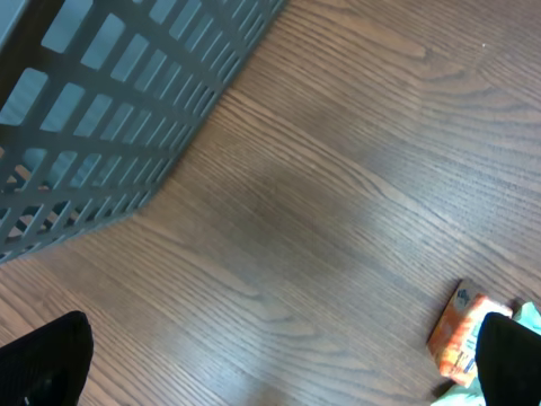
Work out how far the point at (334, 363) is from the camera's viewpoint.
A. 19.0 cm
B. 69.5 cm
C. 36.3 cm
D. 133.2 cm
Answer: C
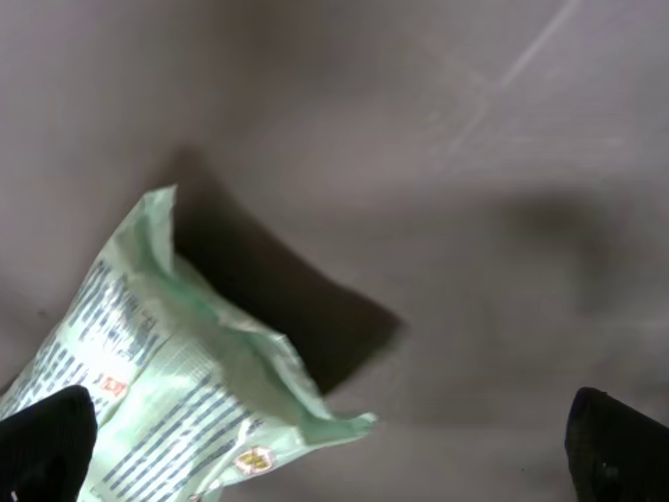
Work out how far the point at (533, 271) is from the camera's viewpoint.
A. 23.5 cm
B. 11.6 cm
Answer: B
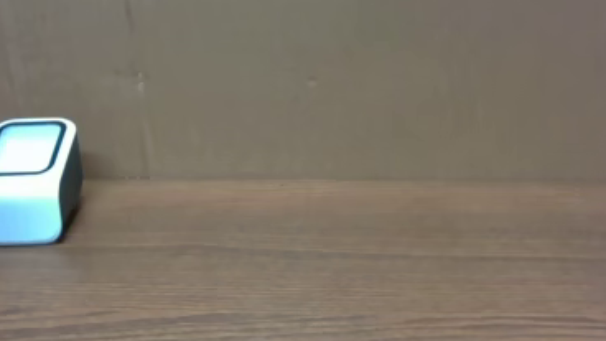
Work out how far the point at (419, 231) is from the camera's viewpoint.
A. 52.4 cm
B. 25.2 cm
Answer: A
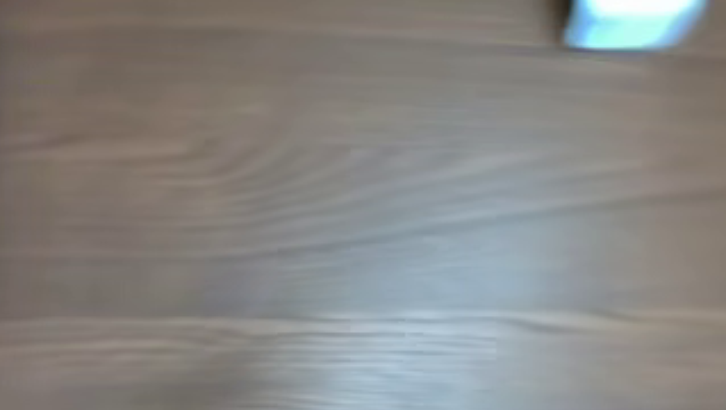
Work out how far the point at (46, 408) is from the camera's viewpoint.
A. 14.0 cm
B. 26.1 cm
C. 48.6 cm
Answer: C
